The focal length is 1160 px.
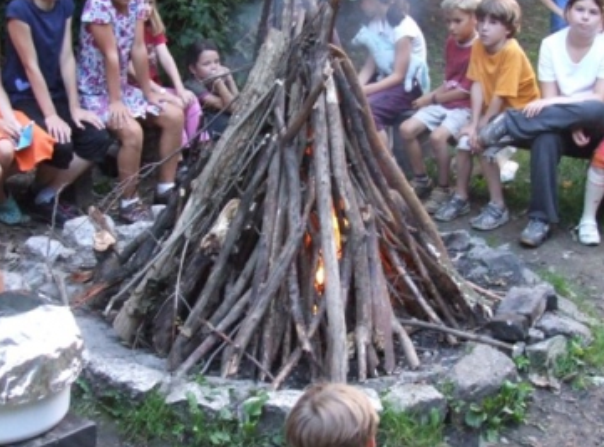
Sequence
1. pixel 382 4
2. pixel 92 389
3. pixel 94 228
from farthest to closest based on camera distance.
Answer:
pixel 382 4, pixel 94 228, pixel 92 389

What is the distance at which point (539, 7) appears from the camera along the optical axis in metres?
11.1

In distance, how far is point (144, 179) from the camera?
7.37 metres

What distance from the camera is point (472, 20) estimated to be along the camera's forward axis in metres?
7.26

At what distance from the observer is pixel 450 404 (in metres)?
4.60

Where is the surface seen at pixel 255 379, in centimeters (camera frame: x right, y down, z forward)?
(-19, 64, 474)

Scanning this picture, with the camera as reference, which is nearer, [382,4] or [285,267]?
[285,267]

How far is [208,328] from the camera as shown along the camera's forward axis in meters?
4.87

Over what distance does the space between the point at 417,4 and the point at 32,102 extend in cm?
502

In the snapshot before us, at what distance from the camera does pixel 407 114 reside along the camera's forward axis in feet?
24.4

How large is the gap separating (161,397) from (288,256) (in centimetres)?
78

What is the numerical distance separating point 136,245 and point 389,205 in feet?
3.98

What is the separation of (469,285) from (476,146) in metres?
1.71

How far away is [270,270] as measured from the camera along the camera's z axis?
192 inches

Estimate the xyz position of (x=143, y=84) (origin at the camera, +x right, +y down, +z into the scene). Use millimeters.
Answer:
(-986, -861, 7206)

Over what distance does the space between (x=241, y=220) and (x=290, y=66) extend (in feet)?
2.33

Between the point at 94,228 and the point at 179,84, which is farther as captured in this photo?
the point at 179,84

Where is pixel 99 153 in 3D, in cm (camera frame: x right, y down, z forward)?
(-121, -42, 694)

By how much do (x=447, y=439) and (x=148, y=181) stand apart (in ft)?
11.2

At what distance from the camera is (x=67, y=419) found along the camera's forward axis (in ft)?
10.9

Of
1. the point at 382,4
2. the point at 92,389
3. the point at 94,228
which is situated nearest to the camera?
the point at 92,389

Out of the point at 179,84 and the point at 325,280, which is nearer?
the point at 325,280

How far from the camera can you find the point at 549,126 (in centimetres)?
666
